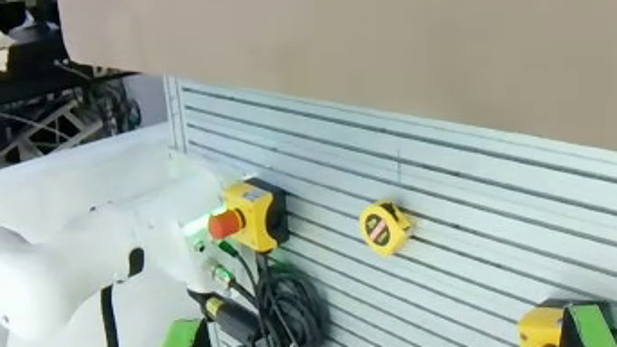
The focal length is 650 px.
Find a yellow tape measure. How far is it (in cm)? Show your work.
Pixel: (385, 227)
Edges: (366, 209), (402, 244)
Apparent size = sqrt((402 - 366)^2 + (244 - 209)^2) = 50 px
True size: about 5.9 cm
Distance = focal length * true size / apparent size = 650 * 5.9 / 50 = 76.7 cm
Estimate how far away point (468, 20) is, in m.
0.442
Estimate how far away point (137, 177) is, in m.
2.101
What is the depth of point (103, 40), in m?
0.872
